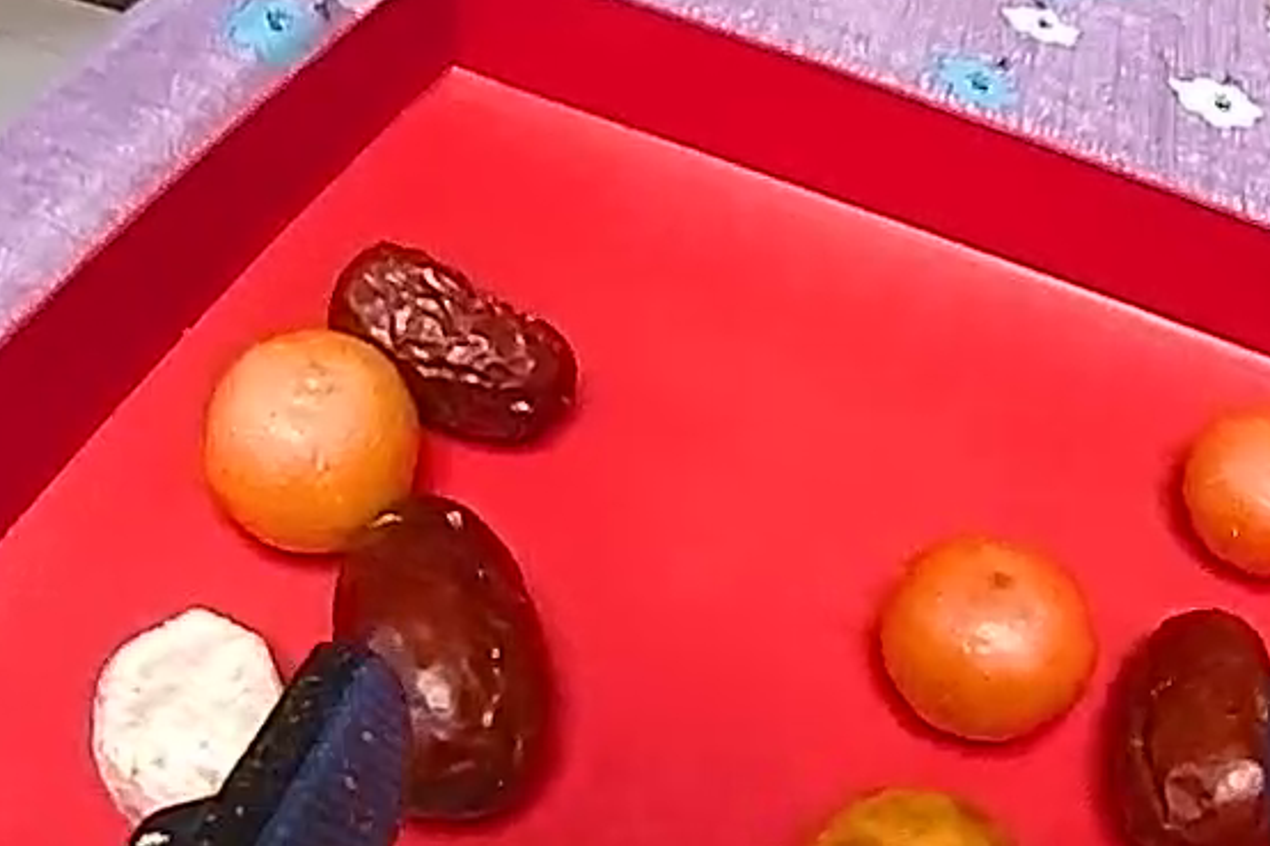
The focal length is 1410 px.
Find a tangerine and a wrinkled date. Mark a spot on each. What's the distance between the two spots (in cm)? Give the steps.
Tangerine: pixel (991, 640), depth ≈ 20.2 cm
Wrinkled date: pixel (482, 370), depth ≈ 22.7 cm
Offset across the image ≈ 9.0 cm
Depth offset = 22.7 - 20.2 = 2.5 cm
Total distance = √(offset across the image² + depth offset²) = √(9.0² + 2.5²) = 9.3 cm
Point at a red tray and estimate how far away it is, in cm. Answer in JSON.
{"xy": [865, 319], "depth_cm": 28.5}
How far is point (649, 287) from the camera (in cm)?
27.8
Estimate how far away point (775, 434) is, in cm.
25.7
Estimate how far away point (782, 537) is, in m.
0.239
